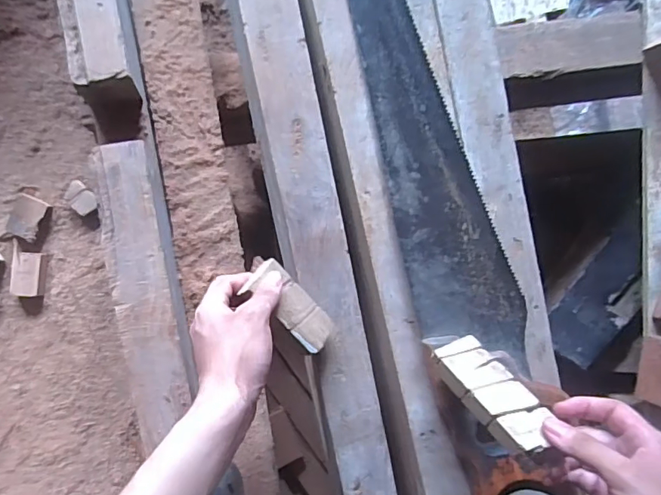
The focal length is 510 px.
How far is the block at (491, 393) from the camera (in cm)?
39.8
